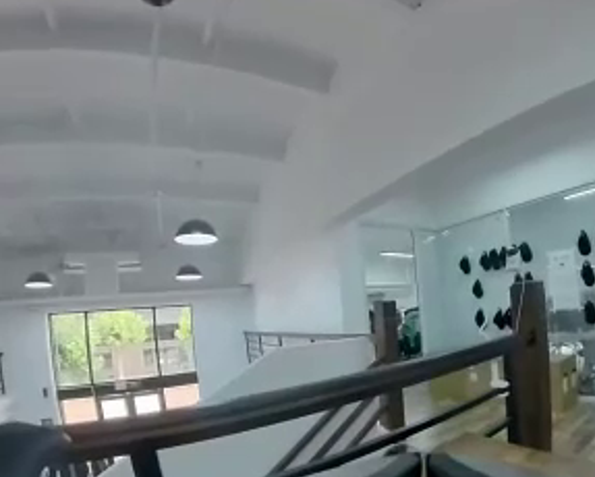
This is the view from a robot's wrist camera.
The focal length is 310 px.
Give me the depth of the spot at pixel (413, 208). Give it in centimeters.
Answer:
449cm
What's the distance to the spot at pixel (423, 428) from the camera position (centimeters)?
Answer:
87cm
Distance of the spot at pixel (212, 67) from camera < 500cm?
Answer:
yes
